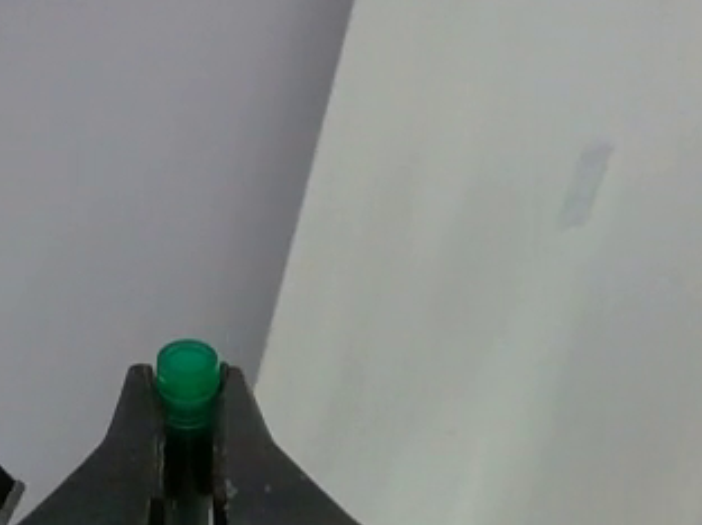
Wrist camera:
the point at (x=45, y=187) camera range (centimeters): 70
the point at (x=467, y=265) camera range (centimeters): 52
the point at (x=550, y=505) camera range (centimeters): 42
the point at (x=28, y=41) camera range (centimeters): 68
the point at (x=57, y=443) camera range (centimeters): 72
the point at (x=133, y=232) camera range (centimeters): 74
